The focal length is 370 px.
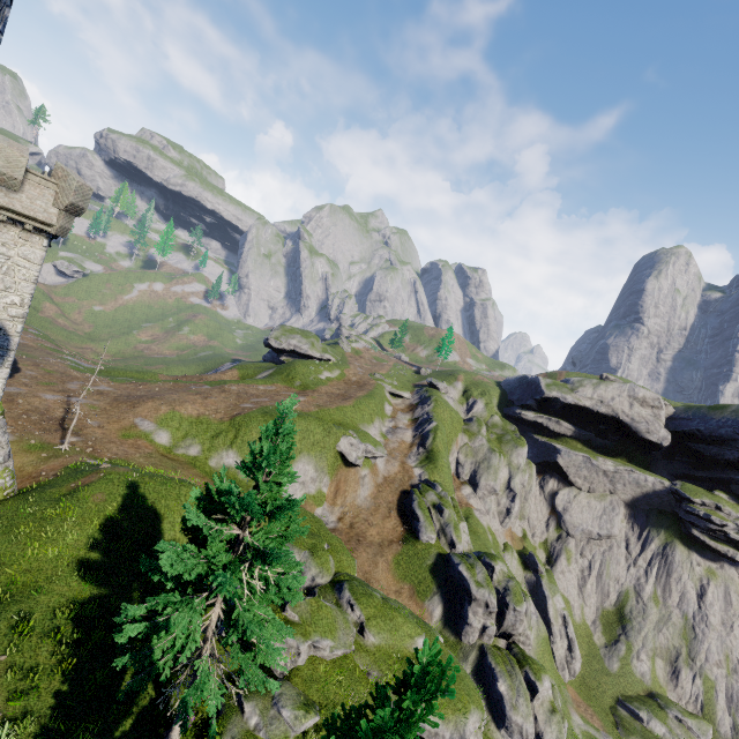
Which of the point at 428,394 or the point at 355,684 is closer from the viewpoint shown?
the point at 355,684

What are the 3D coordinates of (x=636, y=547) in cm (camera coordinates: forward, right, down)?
(5512, 3988, 2662)

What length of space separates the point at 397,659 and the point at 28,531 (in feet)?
63.4

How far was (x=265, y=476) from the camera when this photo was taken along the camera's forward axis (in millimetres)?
12805

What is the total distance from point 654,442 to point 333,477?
51.5 metres

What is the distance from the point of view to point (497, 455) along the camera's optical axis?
56375 millimetres

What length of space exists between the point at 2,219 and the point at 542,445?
226 feet

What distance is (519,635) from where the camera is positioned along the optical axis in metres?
29.8

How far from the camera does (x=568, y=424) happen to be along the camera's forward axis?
6394 centimetres

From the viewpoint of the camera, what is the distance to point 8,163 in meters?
17.5

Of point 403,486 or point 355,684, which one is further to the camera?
point 403,486

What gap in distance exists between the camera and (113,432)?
32.7 m

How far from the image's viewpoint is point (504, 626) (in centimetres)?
2898

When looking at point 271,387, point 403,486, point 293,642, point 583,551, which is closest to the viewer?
point 293,642

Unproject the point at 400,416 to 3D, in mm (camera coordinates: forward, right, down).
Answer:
(56781, 4702, 7186)

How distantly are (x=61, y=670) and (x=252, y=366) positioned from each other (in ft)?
173

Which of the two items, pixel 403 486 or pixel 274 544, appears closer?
pixel 274 544

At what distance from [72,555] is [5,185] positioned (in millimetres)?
18072

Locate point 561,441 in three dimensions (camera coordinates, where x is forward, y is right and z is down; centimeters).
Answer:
(6425, 3343, 1255)

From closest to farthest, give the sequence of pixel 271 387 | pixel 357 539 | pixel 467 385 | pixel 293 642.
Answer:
pixel 293 642, pixel 357 539, pixel 271 387, pixel 467 385

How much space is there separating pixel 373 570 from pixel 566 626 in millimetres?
30670

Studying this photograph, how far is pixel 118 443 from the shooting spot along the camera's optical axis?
31.3m

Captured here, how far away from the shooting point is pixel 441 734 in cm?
1728
